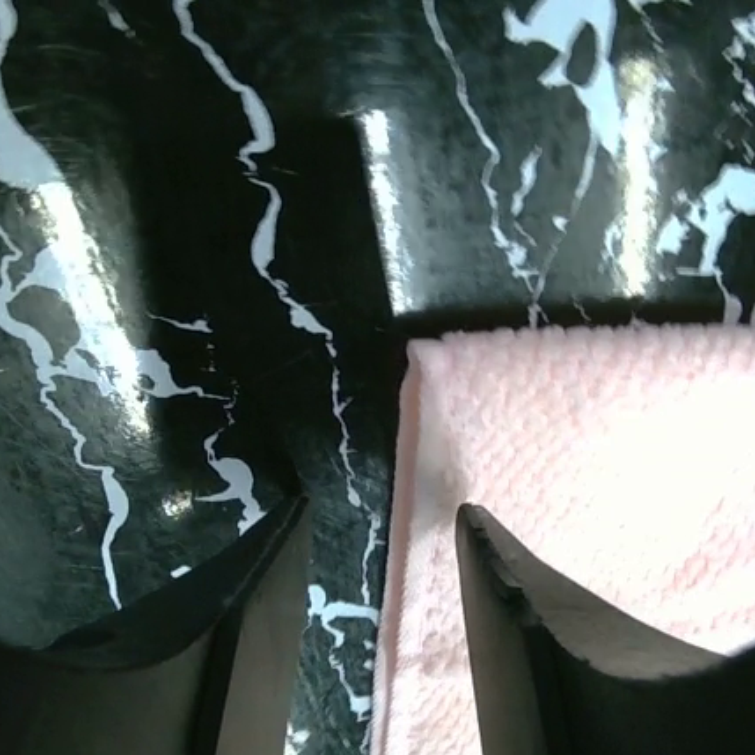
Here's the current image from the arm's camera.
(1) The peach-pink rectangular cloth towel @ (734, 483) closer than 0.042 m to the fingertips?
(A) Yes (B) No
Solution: (B) No
